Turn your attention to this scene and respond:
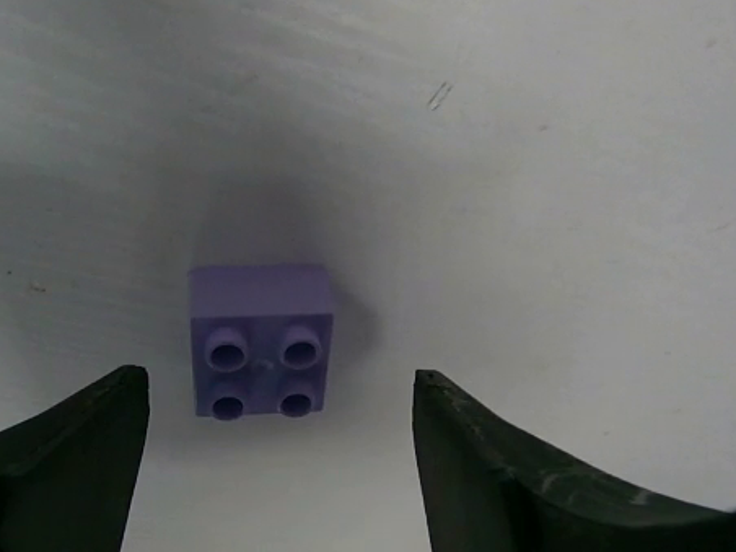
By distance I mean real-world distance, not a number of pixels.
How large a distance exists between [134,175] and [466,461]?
8.7 cm

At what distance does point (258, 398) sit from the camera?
147 mm

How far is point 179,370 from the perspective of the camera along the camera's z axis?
164 mm

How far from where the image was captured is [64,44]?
0.114 m

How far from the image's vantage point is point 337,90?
0.131 metres

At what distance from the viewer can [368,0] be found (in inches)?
4.81

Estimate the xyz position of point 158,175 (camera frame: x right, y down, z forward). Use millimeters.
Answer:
(-44, -21, 132)

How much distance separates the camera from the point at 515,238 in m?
0.162

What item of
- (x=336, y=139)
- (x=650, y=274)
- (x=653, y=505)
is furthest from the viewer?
(x=650, y=274)

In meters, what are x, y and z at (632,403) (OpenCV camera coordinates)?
(0.084, 0.041, 0.211)

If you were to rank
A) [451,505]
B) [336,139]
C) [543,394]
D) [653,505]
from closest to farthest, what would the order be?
[653,505] < [451,505] < [336,139] < [543,394]

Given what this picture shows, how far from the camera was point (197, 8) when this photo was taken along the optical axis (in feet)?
0.380

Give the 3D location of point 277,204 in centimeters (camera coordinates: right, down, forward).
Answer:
(-2.0, -1.6, 14.2)

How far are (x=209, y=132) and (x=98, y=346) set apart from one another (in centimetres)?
6.4

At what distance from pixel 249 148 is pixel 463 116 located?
0.046 meters

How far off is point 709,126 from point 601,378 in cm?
8.0

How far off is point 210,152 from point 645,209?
0.106 m

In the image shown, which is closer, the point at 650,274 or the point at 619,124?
the point at 619,124

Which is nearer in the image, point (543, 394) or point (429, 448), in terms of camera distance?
point (429, 448)

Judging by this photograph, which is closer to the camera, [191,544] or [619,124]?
[619,124]

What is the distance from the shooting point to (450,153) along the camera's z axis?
144 millimetres

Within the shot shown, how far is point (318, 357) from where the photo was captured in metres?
0.140

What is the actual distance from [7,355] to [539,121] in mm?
138
